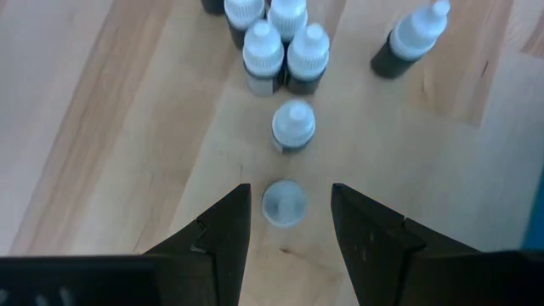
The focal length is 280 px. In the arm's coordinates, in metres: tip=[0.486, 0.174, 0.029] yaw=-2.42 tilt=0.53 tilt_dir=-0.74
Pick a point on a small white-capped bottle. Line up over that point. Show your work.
Small white-capped bottle: pixel (293, 120)
Spot straight below the gripper: (296, 199)
Offset right in the picture: about -0.001 m
Offset up in the picture: about 0.029 m
Picture right, in the arm's axes = (cos(yaw), sin(yaw)) = (cos(-2.42), sin(-2.42)) = (-0.751, -0.661)
Picture up, in the arm's axes = (-sin(yaw), cos(yaw)) = (0.661, -0.751)
Move = offset right * picture right + offset up * picture up = -0.001 * (-0.751, -0.661) + 0.029 * (0.661, -0.751) = (0.020, -0.021) m
Target = tip + move = (0.486, 0.174) + (0.020, -0.021) = (0.506, 0.153) m
Distance to move = sqrt(0.020^2 + (-0.021)^2) = 0.029 m
Lined up already (within 0.02 m)? 0.029 >= 0.02, so no
